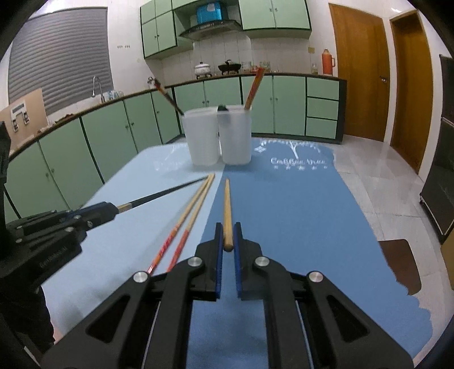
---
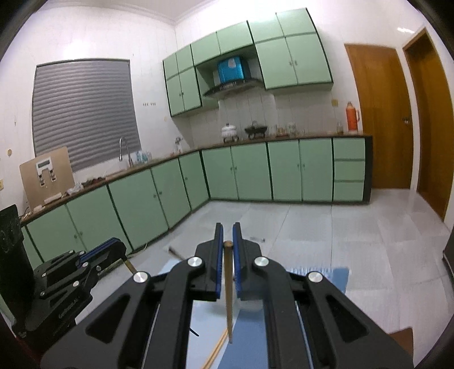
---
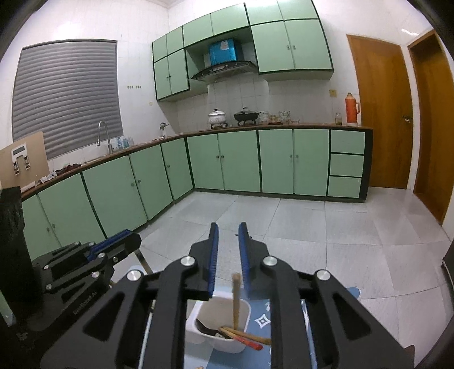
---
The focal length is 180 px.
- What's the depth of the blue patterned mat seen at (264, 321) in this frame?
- 265 mm.
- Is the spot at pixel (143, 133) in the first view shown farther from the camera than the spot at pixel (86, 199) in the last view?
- Yes.
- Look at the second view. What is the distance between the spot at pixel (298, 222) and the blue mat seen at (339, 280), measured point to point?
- 1270 mm.
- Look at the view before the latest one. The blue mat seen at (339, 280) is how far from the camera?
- 380 mm.
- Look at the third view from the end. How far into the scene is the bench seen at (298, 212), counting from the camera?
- 245 mm.
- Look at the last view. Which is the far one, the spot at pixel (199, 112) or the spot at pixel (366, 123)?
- The spot at pixel (199, 112).
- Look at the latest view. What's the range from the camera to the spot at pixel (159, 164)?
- 1767 mm.
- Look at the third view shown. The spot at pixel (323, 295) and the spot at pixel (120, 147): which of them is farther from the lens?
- The spot at pixel (120, 147).
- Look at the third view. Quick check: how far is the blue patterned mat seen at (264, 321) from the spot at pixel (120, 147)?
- 2191 mm.
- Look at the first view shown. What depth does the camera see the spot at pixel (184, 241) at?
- 219 mm.
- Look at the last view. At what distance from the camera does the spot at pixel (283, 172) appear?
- 1748 mm.
